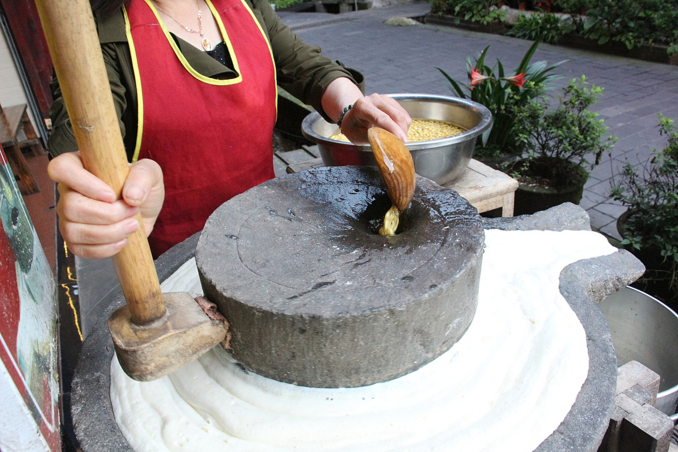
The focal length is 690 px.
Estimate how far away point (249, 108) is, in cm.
129.5
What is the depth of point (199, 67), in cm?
124.0
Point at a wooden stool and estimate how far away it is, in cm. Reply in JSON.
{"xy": [468, 185], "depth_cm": 161.7}
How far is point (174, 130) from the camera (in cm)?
124.7
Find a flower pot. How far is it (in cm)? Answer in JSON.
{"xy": [548, 195], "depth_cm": 197.2}
